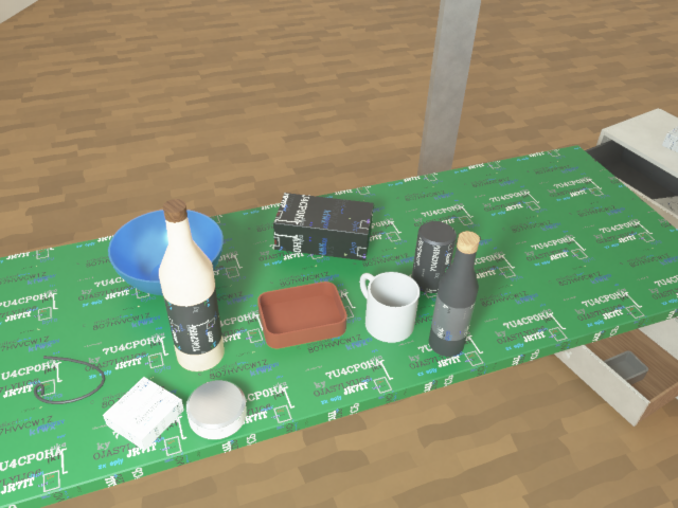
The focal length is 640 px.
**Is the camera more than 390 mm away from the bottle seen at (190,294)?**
Yes.

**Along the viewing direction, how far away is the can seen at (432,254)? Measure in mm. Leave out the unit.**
1092

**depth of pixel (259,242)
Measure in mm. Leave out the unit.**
1250

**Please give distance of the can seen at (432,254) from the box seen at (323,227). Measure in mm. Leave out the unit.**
217

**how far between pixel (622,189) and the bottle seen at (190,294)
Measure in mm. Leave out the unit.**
1007

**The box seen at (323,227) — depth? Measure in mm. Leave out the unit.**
1186

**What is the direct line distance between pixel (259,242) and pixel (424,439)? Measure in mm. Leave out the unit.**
1042

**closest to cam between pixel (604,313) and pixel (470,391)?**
pixel (604,313)

